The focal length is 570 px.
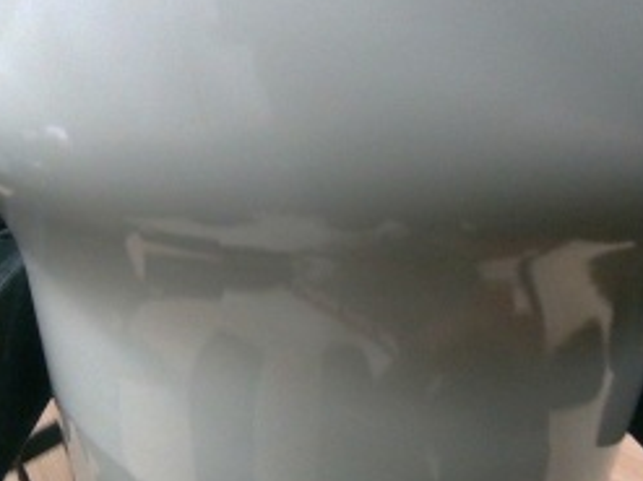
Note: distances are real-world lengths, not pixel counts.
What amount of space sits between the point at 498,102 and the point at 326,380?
0.092ft

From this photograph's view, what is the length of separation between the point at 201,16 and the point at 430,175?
2.0 centimetres

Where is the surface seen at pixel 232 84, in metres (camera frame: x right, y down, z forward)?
(-0.006, -0.011, 0.039)

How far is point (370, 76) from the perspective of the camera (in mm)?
40

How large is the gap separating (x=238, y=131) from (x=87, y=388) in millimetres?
37

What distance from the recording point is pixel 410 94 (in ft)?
0.13

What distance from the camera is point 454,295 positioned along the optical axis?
0.167 ft

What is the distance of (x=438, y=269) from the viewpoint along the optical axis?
49mm

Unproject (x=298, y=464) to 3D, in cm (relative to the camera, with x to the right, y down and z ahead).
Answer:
(-0.2, 2.2, 5.6)

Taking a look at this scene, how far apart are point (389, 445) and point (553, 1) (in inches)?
1.62

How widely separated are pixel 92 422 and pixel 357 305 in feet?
0.12

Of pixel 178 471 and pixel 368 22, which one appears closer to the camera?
pixel 368 22

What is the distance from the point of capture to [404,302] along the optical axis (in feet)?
0.17

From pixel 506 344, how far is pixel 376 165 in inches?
0.95

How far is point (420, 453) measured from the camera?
5.8 centimetres

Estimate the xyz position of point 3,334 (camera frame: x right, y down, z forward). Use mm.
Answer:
(-39, 12, 66)

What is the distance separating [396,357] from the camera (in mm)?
53

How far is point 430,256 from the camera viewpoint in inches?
1.88

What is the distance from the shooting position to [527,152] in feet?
0.14
